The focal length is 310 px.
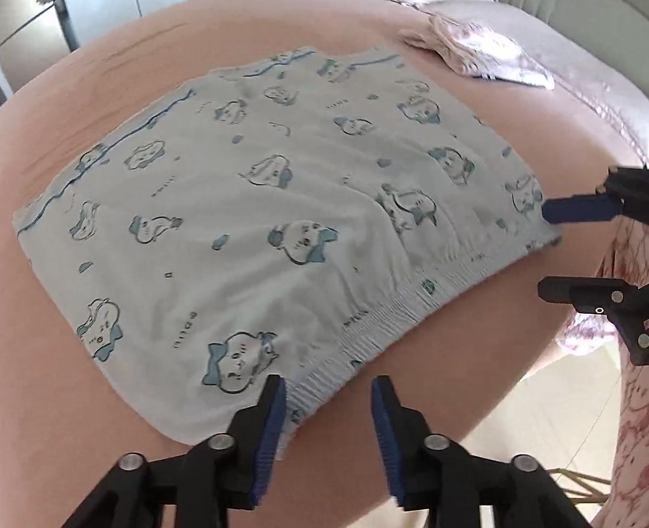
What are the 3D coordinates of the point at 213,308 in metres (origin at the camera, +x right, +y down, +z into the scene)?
(-0.060, 0.023, 0.158)

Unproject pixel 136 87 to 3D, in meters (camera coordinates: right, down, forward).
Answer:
(-0.262, -0.261, 0.323)

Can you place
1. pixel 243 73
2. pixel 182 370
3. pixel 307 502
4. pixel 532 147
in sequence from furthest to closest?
1. pixel 243 73
2. pixel 532 147
3. pixel 182 370
4. pixel 307 502

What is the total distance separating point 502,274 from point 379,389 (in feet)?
0.437

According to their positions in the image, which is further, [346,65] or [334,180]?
[346,65]

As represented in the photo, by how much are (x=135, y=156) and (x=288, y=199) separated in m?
0.167

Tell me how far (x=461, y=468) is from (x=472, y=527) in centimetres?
1.9

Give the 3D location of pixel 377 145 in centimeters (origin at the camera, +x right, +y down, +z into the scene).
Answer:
(4.2, -9.7, 23.5)

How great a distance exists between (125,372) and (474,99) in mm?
423

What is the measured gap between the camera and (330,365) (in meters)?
0.142

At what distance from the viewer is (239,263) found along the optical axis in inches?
6.78

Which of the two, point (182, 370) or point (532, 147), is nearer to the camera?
point (182, 370)

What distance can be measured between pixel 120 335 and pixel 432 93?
0.366 meters

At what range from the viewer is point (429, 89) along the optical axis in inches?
11.77

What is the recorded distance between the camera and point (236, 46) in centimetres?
37.2

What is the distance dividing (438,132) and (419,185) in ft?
0.292

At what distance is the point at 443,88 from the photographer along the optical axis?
1.001ft

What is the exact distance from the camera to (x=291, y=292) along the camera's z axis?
0.157 m

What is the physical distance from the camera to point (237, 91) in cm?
28.4

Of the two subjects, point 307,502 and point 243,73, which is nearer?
point 307,502

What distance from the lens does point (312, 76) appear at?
0.989 feet

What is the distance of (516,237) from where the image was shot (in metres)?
0.186

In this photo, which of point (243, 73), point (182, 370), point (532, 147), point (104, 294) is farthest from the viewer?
point (243, 73)
